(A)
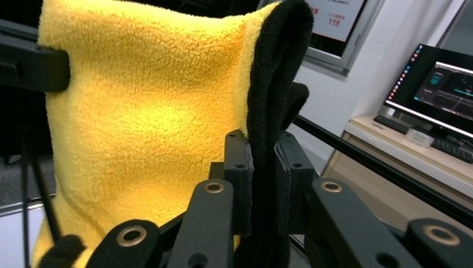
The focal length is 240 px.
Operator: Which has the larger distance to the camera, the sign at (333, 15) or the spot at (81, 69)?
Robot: sign at (333, 15)
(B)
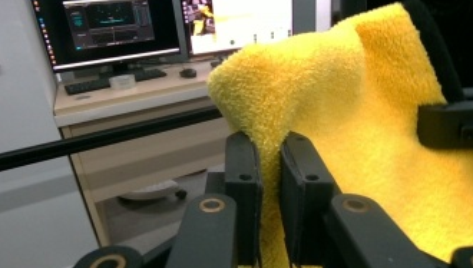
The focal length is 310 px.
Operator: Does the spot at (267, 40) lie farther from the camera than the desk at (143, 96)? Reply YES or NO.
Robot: YES.
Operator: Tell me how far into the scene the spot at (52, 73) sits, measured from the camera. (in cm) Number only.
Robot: 138.5
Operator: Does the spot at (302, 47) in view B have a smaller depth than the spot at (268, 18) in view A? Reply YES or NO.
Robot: NO.
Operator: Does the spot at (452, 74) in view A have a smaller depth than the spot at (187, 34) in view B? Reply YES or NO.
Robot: YES.
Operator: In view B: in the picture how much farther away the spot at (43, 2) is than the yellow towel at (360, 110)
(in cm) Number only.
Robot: 118.5
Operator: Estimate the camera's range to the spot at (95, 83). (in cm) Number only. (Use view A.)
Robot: 13.5
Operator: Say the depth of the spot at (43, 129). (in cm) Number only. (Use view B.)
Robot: 109.4
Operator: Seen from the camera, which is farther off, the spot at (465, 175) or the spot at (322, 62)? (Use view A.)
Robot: spot at (322, 62)
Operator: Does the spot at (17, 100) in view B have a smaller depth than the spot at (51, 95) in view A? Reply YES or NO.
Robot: NO.
